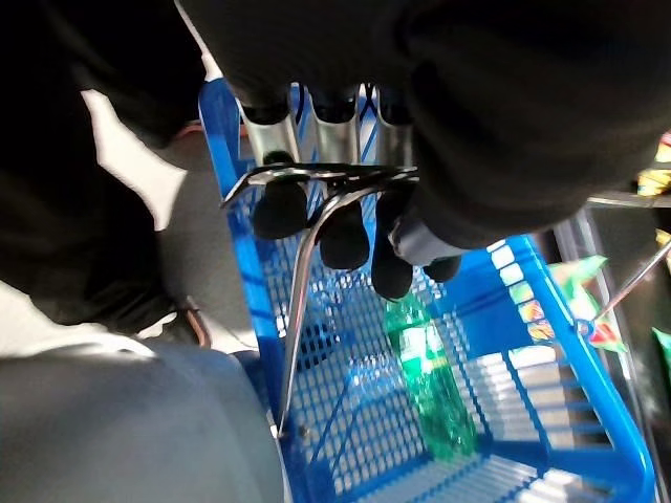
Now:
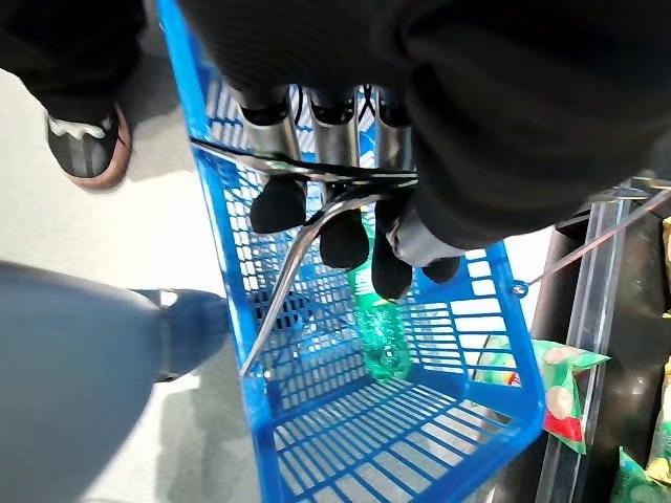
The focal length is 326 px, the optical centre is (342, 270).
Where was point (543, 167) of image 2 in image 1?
on the gripper
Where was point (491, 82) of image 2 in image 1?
on the gripper
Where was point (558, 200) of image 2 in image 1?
on the gripper
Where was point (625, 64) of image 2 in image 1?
on the gripper
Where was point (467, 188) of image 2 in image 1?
on the gripper
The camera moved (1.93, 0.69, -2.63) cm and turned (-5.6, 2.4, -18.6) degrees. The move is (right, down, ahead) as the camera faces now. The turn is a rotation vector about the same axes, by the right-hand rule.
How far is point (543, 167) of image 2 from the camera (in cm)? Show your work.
Match in image 1: it moves with the camera, so can't triangulate
Estimated depth: about 5.3 cm
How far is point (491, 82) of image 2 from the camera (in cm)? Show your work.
Match in image 1: it moves with the camera, so can't triangulate
Estimated depth: about 4.8 cm
